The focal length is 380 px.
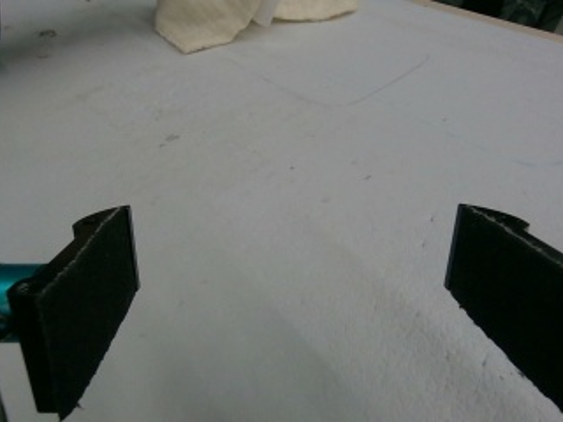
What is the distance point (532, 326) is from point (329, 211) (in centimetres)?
13.2

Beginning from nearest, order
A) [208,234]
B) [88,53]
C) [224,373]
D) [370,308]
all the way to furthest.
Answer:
[224,373]
[370,308]
[208,234]
[88,53]

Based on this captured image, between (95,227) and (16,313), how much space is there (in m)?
0.03

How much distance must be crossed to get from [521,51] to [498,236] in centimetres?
34.5

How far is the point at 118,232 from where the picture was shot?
0.09 m

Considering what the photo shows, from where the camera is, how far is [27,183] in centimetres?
21.3

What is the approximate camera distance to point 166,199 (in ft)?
0.68

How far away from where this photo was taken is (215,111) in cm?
27.0

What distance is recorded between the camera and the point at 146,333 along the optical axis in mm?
153

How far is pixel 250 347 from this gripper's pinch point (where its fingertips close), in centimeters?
6.3

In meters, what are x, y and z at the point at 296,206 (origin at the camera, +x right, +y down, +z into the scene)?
(0.008, -0.002, 0.207)

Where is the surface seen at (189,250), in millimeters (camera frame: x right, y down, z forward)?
(-45, 19, 184)

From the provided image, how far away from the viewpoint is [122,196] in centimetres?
20.8

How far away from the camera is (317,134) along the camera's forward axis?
10.01 inches

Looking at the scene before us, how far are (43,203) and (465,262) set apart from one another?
0.21 meters

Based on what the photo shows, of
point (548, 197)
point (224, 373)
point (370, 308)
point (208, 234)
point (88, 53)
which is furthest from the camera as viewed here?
point (88, 53)

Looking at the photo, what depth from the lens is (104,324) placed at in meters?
0.08

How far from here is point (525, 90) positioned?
0.30m

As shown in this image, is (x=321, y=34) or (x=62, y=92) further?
(x=321, y=34)

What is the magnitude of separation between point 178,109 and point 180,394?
0.20 metres

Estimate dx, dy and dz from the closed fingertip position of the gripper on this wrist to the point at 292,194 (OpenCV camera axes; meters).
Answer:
(0.006, -0.016, 0.102)

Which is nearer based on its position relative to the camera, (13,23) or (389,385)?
(389,385)

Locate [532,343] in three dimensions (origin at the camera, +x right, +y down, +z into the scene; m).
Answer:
(0.049, 0.026, 0.078)

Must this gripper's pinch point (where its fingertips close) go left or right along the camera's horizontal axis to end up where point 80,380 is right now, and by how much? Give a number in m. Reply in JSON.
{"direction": "left", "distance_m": 0.038}

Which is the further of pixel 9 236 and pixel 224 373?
pixel 9 236

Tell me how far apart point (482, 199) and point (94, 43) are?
1.154 ft

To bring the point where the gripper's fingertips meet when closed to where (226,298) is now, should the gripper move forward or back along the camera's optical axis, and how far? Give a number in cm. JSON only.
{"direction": "forward", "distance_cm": 5.4}
